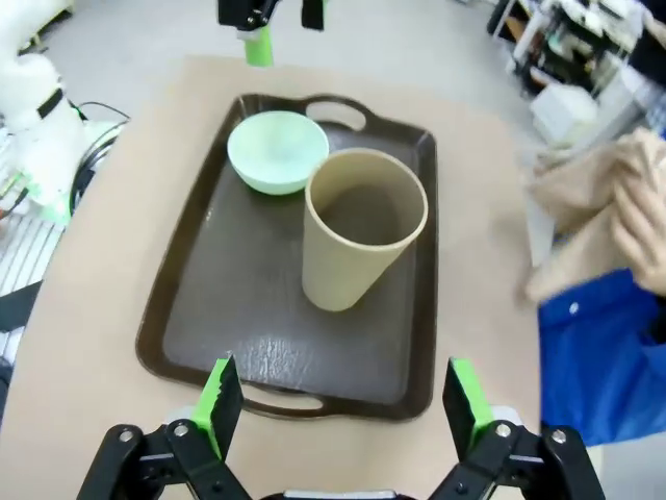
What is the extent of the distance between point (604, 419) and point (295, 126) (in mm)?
566

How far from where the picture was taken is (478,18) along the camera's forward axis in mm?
2744

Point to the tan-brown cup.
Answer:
(359, 234)

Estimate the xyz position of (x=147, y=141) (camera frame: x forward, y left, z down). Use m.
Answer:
(0.460, 0.264, -0.162)

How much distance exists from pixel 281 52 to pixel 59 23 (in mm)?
1997

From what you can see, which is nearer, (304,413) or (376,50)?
(304,413)

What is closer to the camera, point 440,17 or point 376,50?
point 376,50

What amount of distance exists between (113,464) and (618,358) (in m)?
0.52

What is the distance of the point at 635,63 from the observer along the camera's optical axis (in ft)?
3.54

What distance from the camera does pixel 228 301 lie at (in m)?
0.38

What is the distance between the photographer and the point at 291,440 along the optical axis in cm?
32.6

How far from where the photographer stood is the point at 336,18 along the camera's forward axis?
228.6 cm

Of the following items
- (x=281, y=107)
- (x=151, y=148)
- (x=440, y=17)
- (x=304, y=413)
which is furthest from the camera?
(x=440, y=17)

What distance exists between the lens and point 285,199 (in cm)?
44.2

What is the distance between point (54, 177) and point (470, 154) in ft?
2.26

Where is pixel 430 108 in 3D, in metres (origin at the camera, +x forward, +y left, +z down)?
(0.577, -0.153, -0.247)

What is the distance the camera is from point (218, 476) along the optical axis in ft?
0.25

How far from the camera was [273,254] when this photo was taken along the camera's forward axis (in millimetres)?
407
